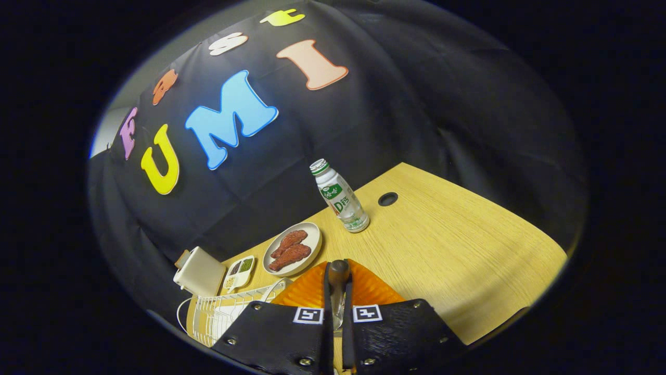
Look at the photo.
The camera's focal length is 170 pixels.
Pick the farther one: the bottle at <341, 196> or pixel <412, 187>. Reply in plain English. Of the bottle at <341, 196> and pixel <412, 187>, the one farther from the camera is pixel <412, 187>.
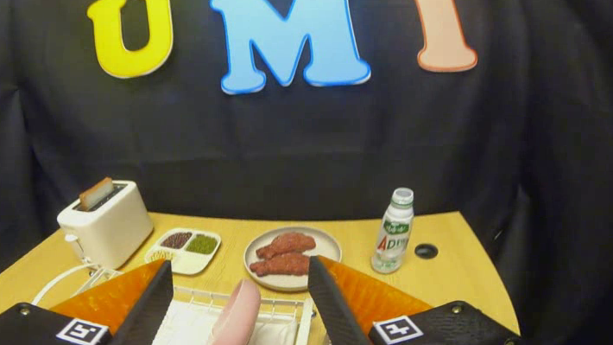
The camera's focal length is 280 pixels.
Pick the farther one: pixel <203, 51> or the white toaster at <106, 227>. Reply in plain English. Of pixel <203, 51> and the white toaster at <106, 227>, the one farther from the camera is pixel <203, 51>.
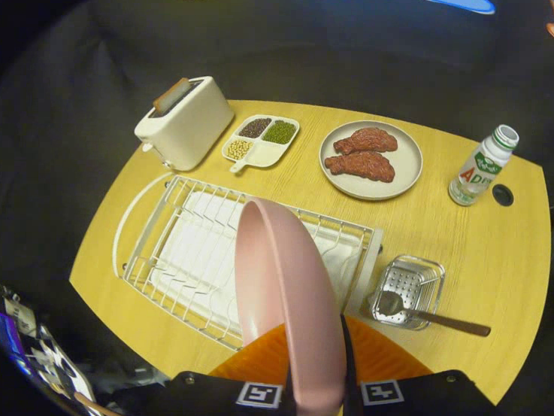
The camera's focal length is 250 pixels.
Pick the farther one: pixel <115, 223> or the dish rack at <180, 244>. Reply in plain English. Of pixel <115, 223> and the dish rack at <180, 244>, the one farther from the camera is pixel <115, 223>.
